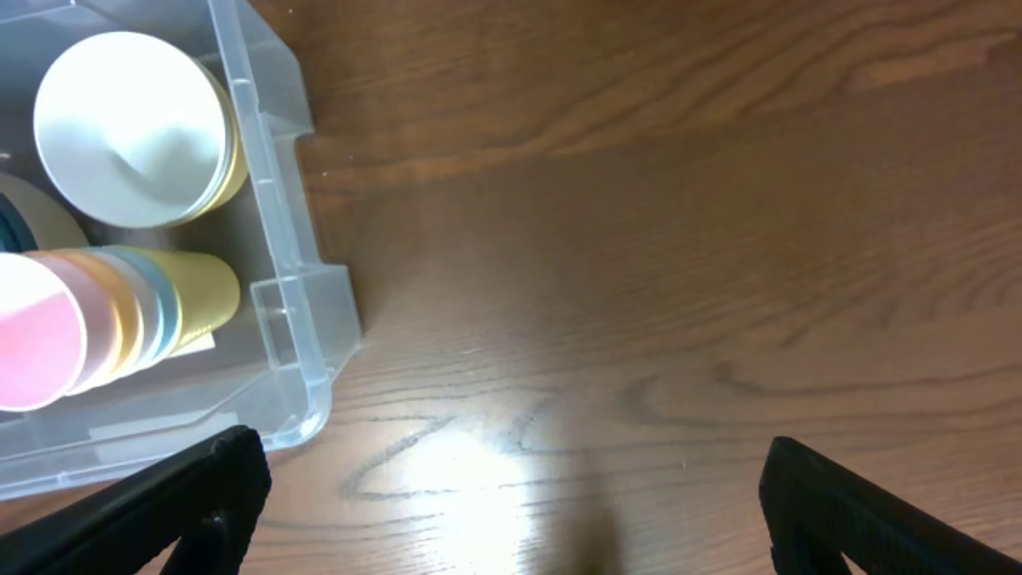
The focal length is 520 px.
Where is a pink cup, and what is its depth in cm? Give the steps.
Position in the image: (43, 337)
Edges: (43, 265), (43, 406)
Size in the image = 406 - 265 = 141 px
True size ≈ 6.7 cm
Depth = focal length * true size / size in the image = 520 * 6.7 / 141 = 24.7 cm
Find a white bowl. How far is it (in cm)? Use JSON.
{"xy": [133, 128], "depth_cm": 34.5}
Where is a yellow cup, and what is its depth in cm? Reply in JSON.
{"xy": [208, 289], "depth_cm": 34.7}
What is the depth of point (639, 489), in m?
0.415
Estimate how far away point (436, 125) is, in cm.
38.6
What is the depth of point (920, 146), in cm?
37.8
